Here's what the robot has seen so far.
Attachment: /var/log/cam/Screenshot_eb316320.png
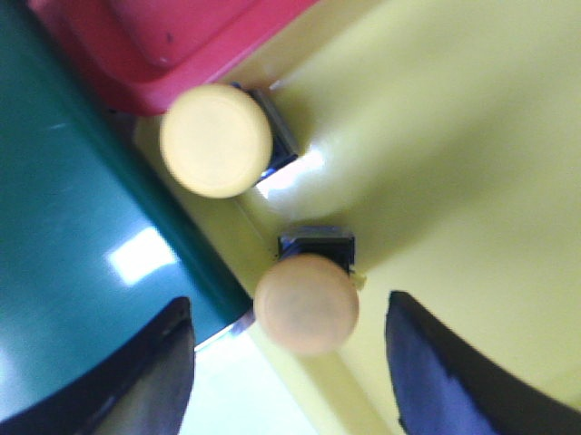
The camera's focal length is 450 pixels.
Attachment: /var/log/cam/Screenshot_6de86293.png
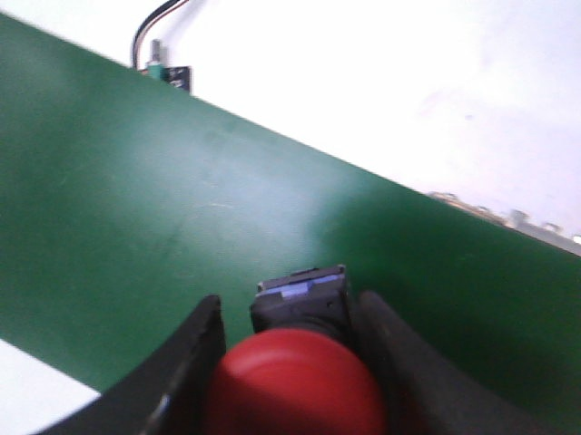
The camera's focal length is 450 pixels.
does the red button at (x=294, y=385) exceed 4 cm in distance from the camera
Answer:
Yes
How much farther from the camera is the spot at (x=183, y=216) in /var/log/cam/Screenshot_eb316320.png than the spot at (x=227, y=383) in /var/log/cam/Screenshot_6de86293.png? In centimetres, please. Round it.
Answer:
9 cm
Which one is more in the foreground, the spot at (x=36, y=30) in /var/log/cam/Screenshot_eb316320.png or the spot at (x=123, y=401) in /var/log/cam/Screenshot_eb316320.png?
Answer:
The spot at (x=123, y=401) in /var/log/cam/Screenshot_eb316320.png
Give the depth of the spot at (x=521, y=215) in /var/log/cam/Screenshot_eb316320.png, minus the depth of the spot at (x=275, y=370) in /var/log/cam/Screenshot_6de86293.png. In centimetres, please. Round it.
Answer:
13 cm
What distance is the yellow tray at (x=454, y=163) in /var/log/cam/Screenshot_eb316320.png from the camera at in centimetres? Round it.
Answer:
22 cm
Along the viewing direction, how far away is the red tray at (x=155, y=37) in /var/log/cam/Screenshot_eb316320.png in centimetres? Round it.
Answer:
23 cm
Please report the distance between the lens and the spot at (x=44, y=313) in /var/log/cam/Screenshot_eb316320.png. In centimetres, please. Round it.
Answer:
18 cm
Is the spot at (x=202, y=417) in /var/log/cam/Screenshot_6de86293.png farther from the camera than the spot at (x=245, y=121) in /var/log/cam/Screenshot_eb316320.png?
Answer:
No
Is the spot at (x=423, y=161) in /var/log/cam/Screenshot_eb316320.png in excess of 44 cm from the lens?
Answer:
No
